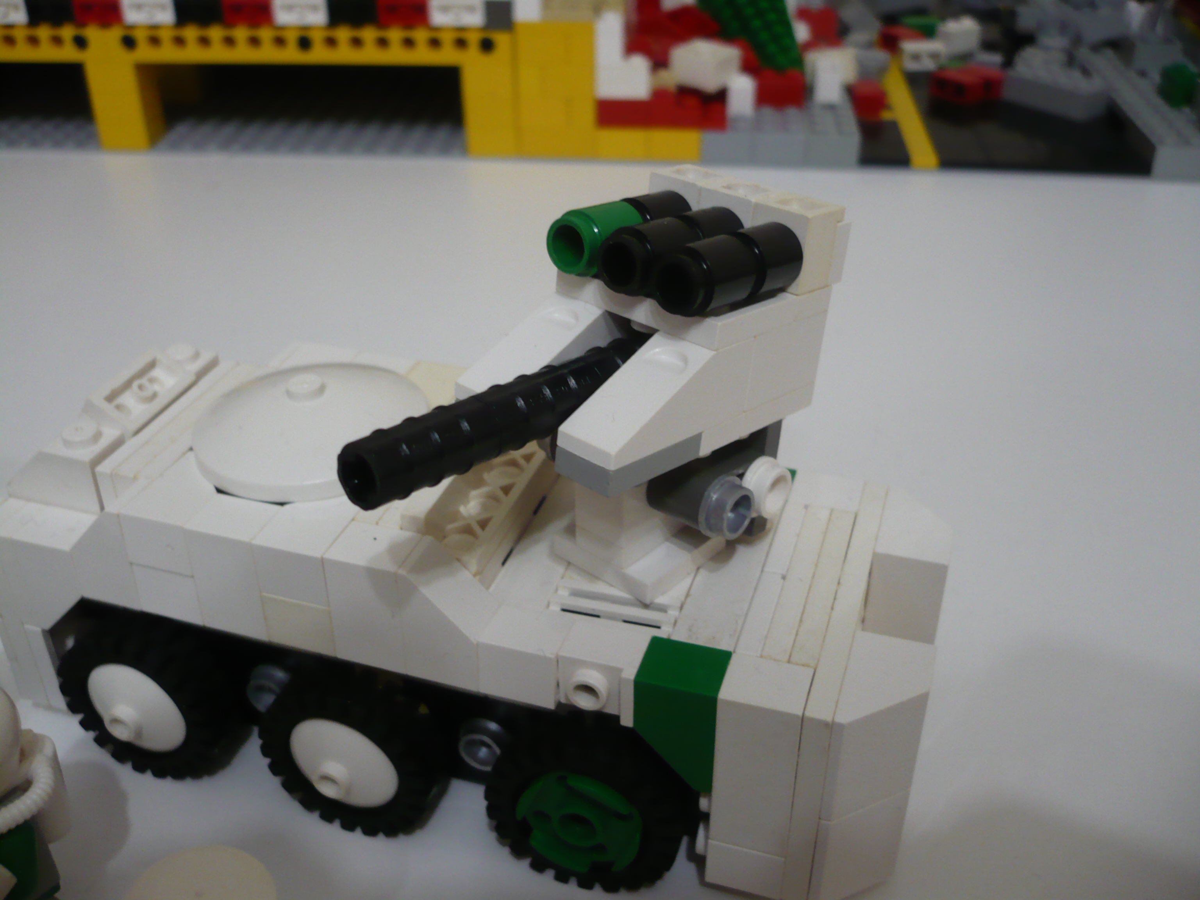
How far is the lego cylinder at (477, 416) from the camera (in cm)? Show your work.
Endpoints: (336, 461), (645, 339)
True size ≈ 3.6 cm
Size in pixels = √((645 − 336)² + (461 − 339)²) = 332 px
Focal length ≈ 1210 px
Depth = focal length × true size / size in pixels = 1210 × 3.6 / 332 = 13.1 cm
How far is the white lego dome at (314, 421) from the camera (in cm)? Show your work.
Endpoints: (192, 432), (428, 409)
True size ≈ 3.2 cm
Size in pixels = √((428 − 192)² + (432 − 409)²) = 237 px
Depth = focal length × true size / size in pixels = 1210 × 3.2 / 237 = 16.3 cm
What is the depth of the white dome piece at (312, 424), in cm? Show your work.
Endpoints: (193, 429), (427, 409)
True size ≈ 3.2 cm
Size in pixels = √((427 − 193)² + (429 − 409)²) = 235 px
Depth = focal length × true size / size in pixels = 1210 × 3.2 / 235 = 16.5 cm
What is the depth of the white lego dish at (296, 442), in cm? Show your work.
Endpoints: (192, 434), (427, 409)
True size ≈ 3.2 cm
Size in pixels = √((427 − 192)² + (434 − 409)²) = 236 px
Depth = focal length × true size / size in pixels = 1210 × 3.2 / 236 = 16.4 cm
